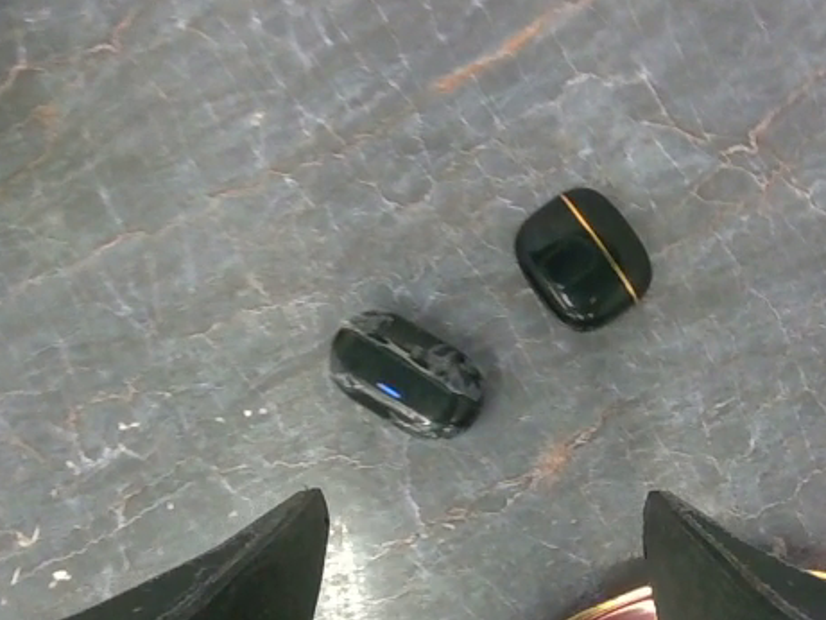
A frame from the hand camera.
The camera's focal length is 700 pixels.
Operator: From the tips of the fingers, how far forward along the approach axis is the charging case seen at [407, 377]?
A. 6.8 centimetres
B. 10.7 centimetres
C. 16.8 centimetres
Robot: B. 10.7 centimetres
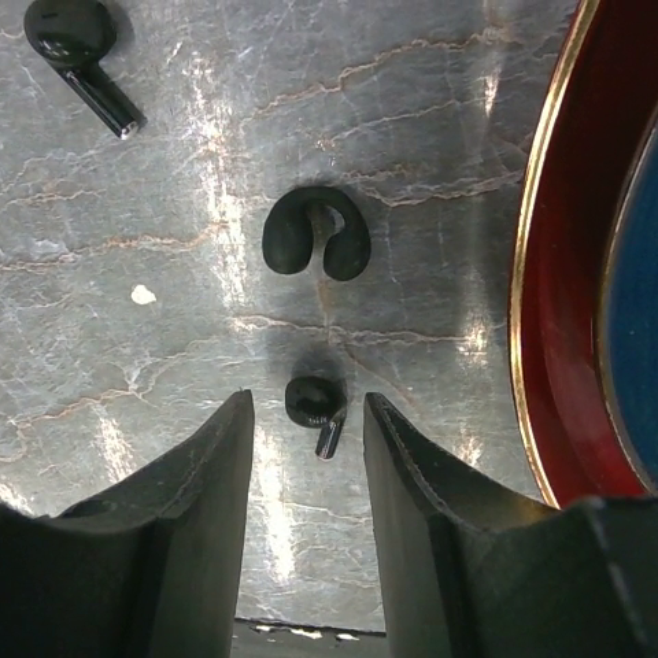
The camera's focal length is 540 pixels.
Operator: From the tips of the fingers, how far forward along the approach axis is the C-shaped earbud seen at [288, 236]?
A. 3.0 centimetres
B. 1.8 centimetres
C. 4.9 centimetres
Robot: B. 1.8 centimetres
